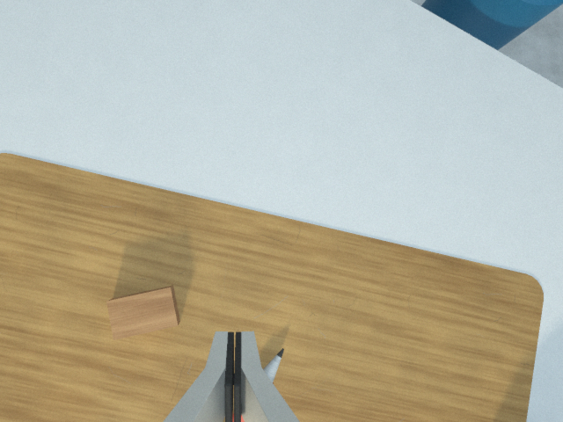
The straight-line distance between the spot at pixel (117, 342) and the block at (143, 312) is 3.6 cm.
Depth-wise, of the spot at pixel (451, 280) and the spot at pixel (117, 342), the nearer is the spot at pixel (117, 342).
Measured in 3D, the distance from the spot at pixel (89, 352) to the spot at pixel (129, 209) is 10.5 cm.
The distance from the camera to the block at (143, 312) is 26.7 cm.
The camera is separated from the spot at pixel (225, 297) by 29.3 cm.
